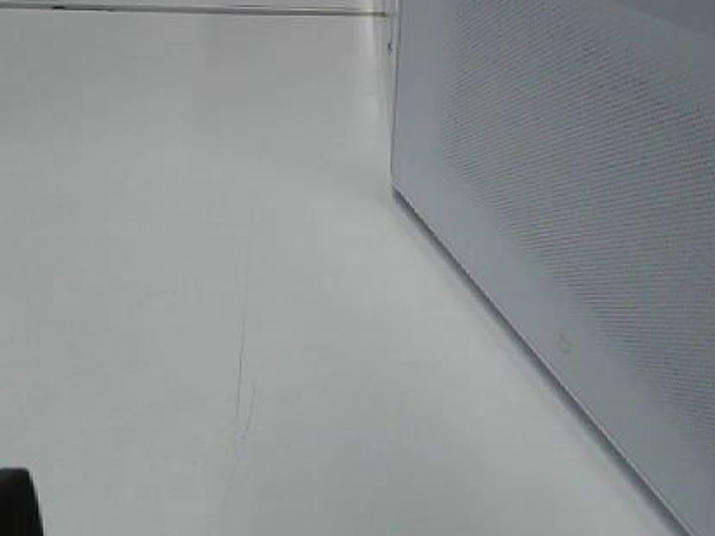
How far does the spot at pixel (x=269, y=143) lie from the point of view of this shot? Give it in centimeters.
59.4 centimeters.
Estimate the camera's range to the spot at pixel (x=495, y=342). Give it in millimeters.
473 millimeters.
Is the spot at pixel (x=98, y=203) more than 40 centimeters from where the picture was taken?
Yep.
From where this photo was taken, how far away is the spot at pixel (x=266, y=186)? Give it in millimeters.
563 millimeters.
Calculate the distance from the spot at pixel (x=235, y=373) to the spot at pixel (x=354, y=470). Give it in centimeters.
8.7 centimeters.
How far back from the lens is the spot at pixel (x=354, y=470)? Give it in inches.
16.4 inches.
